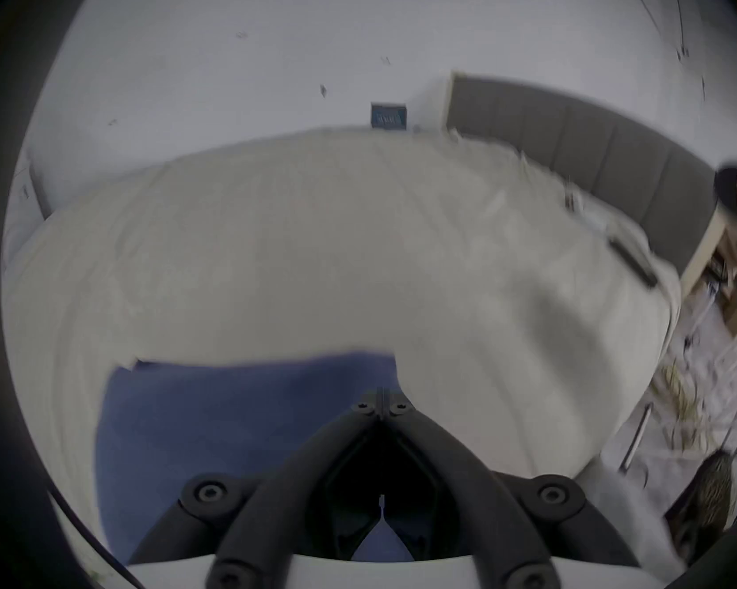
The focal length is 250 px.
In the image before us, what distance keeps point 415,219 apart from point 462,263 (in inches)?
4.34

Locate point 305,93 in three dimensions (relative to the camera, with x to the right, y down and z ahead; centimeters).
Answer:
(-27.8, -83.3, 80.4)

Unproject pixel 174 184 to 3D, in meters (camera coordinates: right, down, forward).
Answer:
(-0.469, -0.252, 0.444)

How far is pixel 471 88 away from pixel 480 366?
1120 mm

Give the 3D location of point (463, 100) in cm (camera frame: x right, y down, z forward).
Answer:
(40.4, -84.3, 81.2)

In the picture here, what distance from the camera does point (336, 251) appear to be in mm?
304

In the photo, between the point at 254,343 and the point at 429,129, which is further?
the point at 429,129

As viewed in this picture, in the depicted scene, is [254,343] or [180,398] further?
[254,343]

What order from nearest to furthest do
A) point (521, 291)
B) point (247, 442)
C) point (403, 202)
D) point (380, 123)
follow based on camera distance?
point (247, 442)
point (521, 291)
point (403, 202)
point (380, 123)

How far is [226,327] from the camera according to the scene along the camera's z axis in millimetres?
216

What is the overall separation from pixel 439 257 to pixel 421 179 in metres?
0.27

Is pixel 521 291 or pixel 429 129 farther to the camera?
pixel 429 129

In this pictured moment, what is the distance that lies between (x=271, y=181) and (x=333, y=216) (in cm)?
19.8

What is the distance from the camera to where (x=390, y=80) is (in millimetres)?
847

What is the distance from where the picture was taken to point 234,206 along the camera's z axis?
36.6cm

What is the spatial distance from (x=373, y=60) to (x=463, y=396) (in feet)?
4.06

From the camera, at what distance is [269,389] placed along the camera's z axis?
0.17 metres

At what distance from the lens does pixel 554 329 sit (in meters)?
0.24

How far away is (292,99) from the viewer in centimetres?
80.5

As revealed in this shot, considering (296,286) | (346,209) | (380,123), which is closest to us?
(296,286)

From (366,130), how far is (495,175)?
65.8 centimetres

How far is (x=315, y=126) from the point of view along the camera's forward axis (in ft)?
3.03

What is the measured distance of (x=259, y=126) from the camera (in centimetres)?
84.0
